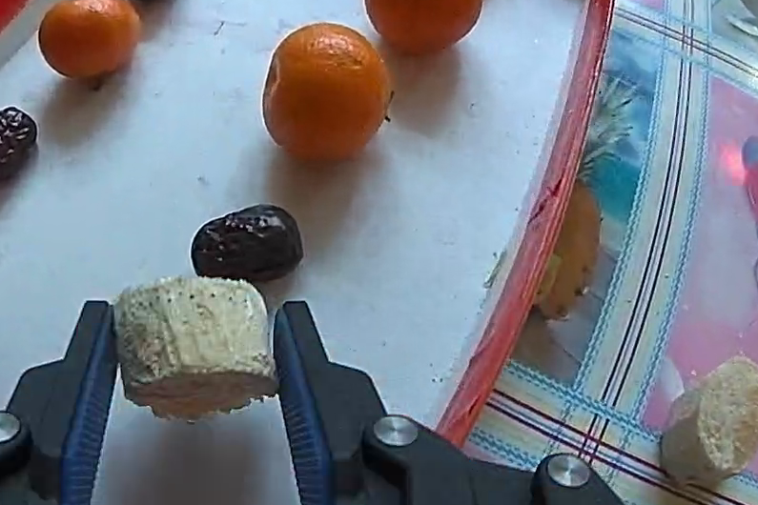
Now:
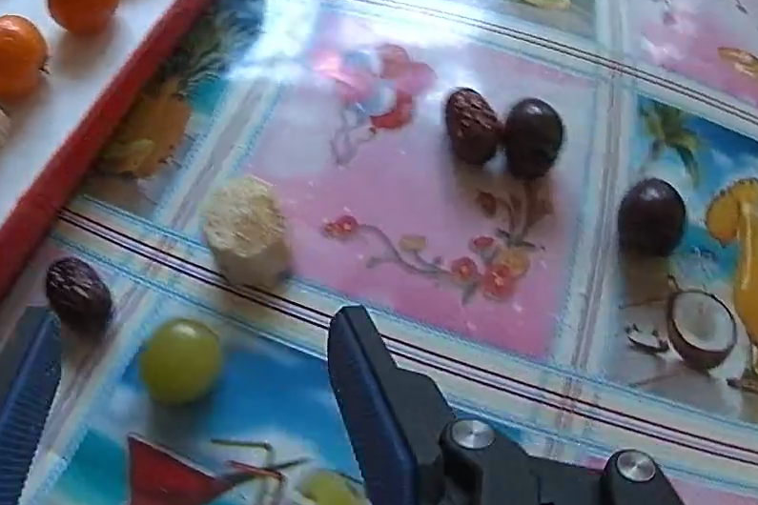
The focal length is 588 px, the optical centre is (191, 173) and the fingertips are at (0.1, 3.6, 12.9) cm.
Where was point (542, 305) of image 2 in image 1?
out of view
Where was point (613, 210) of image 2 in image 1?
out of view
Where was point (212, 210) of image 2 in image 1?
[707, 409]
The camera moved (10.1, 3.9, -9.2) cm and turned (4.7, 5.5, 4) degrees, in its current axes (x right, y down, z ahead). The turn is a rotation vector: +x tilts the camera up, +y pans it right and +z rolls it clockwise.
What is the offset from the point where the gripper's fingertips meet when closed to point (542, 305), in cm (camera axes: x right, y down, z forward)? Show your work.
Match in image 1: out of view, so can't triangulate
Depth ≈ 15.9 cm
Right of the camera ≈ 11.1 cm
Down from the camera ≈ 4.2 cm
From the fingertips = (right, down, depth) - fingertips = (11.1, 4.2, 15.9) - (0.1, 3.6, 12.9) = (11.0, 0.6, 3.0) cm
Between the fingers? no
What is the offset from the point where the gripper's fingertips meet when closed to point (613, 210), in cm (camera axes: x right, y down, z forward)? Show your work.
Match in image 1: out of view, so can't triangulate
Depth ≈ 17.0 cm
Right of the camera ≈ 15.0 cm
Down from the camera ≈ 1.3 cm
From the fingertips = (right, down, depth) - fingertips = (15.0, 1.3, 17.0) - (0.1, 3.6, 12.9) = (14.9, -2.3, 4.1) cm
Between the fingers? no
